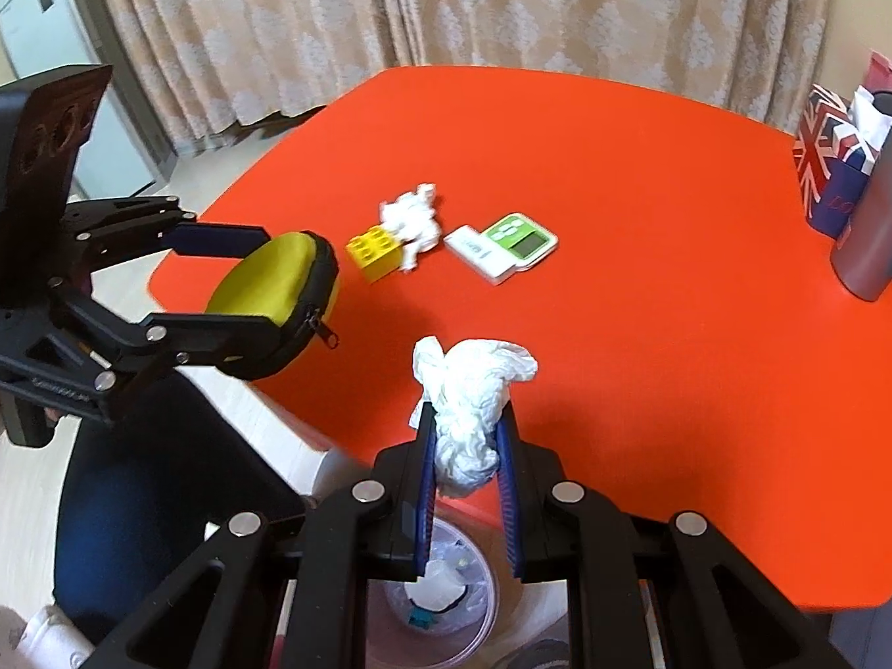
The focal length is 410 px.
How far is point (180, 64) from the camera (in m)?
1.180
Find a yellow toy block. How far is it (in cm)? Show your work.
Location: (377, 252)
Edges: (357, 265), (395, 239)
Apparent span = sqrt((395 - 357)^2 + (265 - 239)^2) = 46 px
Real span: about 3.3 cm
Depth = focal length * real span / apparent span = 410 * 3.3 / 46 = 29.4 cm
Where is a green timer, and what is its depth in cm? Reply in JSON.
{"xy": [516, 232], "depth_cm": 29.5}
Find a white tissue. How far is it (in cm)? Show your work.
Location: (465, 383)
Edges: (466, 495), (476, 339)
Apparent span = sqrt((476 - 466)^2 + (495 - 339)^2) = 156 px
Real span: about 4.6 cm
Depth = focal length * real span / apparent span = 410 * 4.6 / 156 = 12.1 cm
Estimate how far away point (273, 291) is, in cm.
15.7
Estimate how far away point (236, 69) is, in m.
1.211
